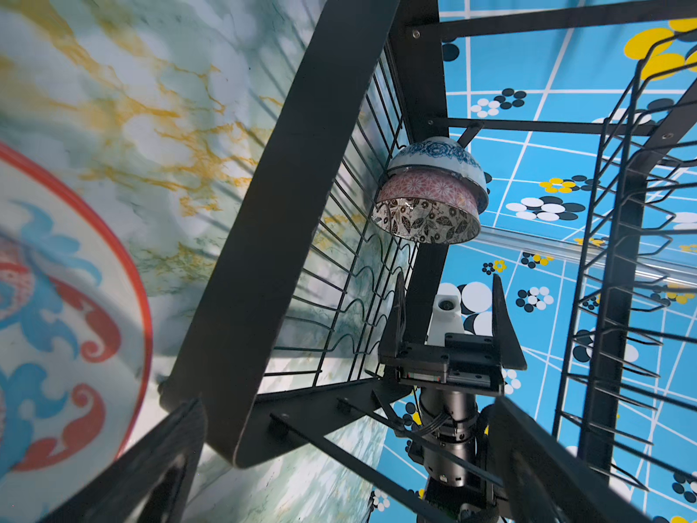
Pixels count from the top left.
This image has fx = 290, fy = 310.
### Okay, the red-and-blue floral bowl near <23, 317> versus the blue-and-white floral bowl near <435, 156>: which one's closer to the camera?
the red-and-blue floral bowl

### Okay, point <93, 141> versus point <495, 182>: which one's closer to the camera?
point <93, 141>

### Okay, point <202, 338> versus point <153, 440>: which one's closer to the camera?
point <153, 440>

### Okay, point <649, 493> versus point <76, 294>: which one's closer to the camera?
point <76, 294>

